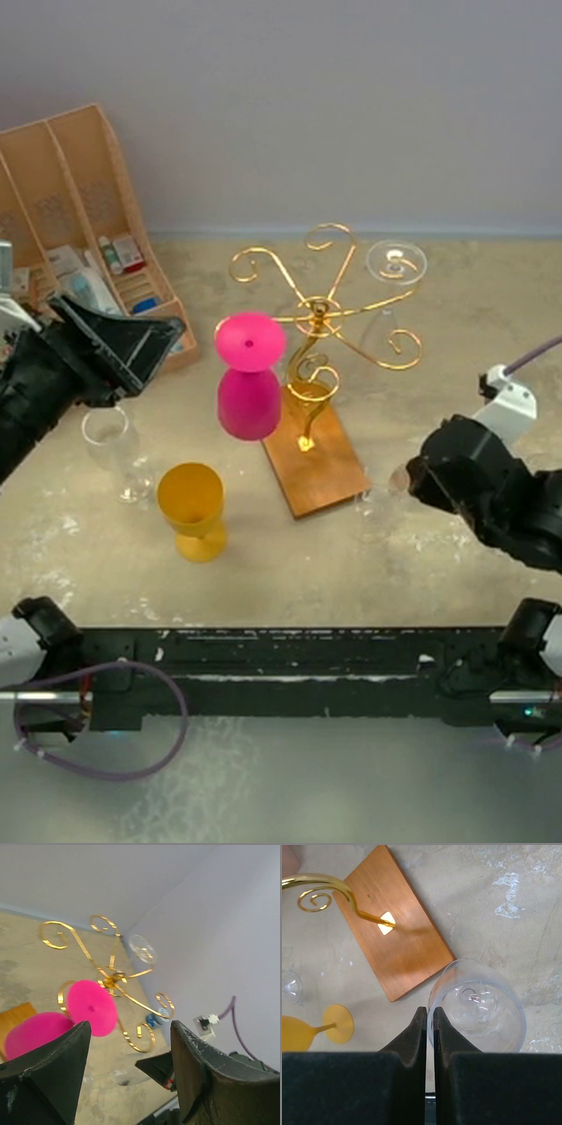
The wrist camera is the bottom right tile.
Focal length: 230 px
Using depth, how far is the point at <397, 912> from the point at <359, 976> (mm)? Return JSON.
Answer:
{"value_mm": 133}
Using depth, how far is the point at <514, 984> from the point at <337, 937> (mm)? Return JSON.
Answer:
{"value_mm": 308}
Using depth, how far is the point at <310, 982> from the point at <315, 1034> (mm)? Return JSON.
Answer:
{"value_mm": 129}
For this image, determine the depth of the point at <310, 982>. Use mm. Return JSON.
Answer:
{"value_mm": 451}
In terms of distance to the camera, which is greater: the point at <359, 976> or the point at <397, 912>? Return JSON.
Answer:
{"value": "point at <359, 976>"}
